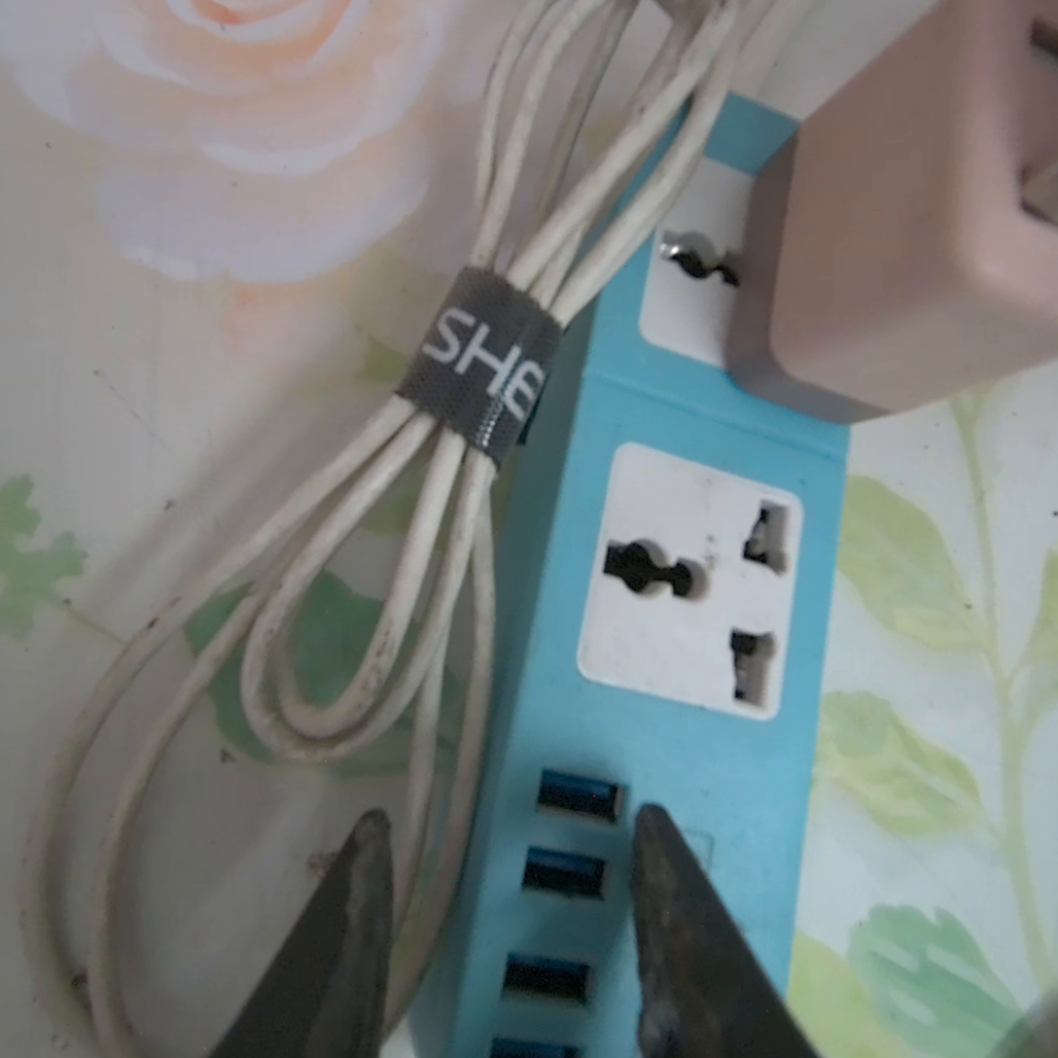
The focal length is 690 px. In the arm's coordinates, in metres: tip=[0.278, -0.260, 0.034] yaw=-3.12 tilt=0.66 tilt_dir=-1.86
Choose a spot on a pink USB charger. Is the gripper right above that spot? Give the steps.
Pink USB charger: pixel (942, 216)
Where the gripper would land: (519, 852)
Offset right in the picture ≈ 0.037 m
Offset up in the picture ≈ 0.071 m
Picture right, in the arm's axes = (cos(yaw), sin(yaw)) = (cos(-3.12), sin(-3.12)) = (-1.000, -0.022)
Picture up, in the arm's axes = (-sin(yaw), cos(yaw)) = (0.022, -1.000)
Move = offset right · picture right + offset up · picture up = 0.037 · (-1.000, -0.022) + 0.071 · (0.022, -1.000) = (-0.035, -0.072) m
Target = tip + move = (0.278, -0.260) + (-0.035, -0.072) = (0.243, -0.332) m
Length of the move = √((-0.035)² + (-0.072)²) = 0.080 m
Lined up (within 0.02 m)? 0.080 ≥ 0.02, so no
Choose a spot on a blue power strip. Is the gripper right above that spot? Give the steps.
Blue power strip: pixel (684, 415)
Where the gripper would land: (519, 852)
Offset right in the picture ≈ 0.026 m
Offset up in the picture ≈ 0.058 m
Picture right, in the arm's axes = (cos(yaw), sin(yaw)) = (cos(-3.12), sin(-3.12)) = (-1.000, -0.022)
Picture up, in the arm's axes = (-sin(yaw), cos(yaw)) = (0.022, -1.000)
Move = offset right · picture right + offset up · picture up = 0.026 · (-1.000, -0.022) + 0.058 · (0.022, -1.000) = (-0.025, -0.059) m
Target = tip + move = (0.278, -0.260) + (-0.025, -0.059) = (0.253, -0.319) m
Length of the move = √((-0.025)² + (-0.059)²) = 0.064 m
Lined up (within 0.02 m)? 0.064 ≥ 0.02, so no
